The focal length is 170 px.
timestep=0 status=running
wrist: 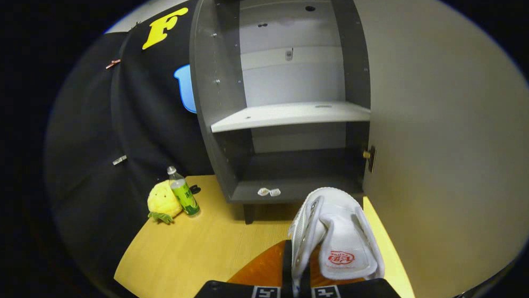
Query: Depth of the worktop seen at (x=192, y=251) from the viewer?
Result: Roughly 37.5cm from the viewpoint.
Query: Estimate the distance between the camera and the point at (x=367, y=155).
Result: Approximately 30.6cm.
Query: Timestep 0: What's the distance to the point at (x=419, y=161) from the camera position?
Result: I'd say 14.9cm.
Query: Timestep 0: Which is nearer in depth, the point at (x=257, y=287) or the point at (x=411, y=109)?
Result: I'd say the point at (x=257, y=287).
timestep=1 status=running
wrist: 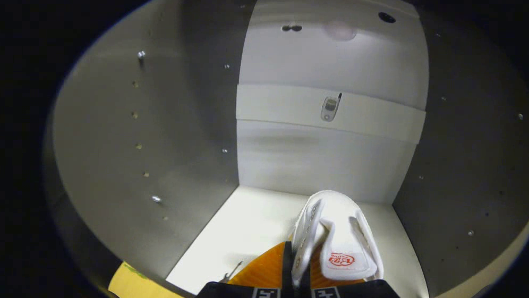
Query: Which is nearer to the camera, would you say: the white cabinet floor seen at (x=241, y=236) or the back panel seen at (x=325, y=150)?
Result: The white cabinet floor is nearer.
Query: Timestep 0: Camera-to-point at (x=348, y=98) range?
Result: Depth: 48.4cm.
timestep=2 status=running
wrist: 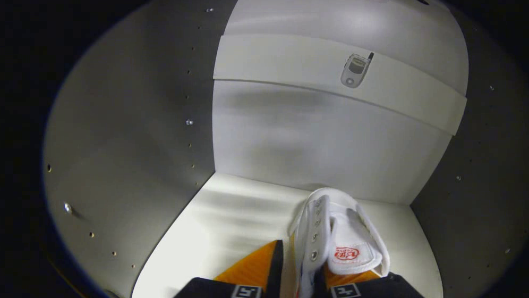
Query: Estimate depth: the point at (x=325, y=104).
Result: 18.1cm or so.
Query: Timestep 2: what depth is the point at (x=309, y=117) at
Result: Roughly 19.4cm.
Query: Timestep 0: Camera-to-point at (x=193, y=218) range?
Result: It's roughly 51.9cm from the lens.
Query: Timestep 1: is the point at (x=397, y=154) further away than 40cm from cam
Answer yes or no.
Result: No
